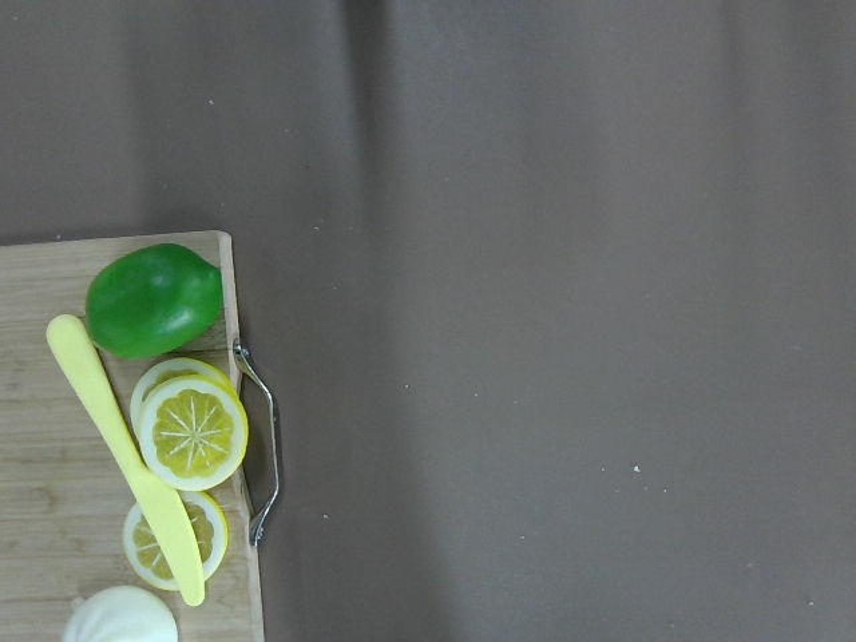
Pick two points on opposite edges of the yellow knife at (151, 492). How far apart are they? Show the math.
Physical span ≈ 16.9 cm
Endpoints: (58, 316), (204, 591)
Span in the image = √((204 - 58)² + (591 - 316)²) = 311 px
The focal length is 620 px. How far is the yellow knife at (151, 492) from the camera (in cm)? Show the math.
Depth = focal length · physical span / span in the image = 620 · 16.9 / 311 = 33.7 cm
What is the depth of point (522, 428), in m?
0.34
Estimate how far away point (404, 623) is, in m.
0.35
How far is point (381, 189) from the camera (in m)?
0.34
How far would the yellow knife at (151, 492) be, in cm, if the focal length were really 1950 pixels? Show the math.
Depth = focal length · physical span / span in the image = 1950 · 16.9 / 311 = 106.0 cm
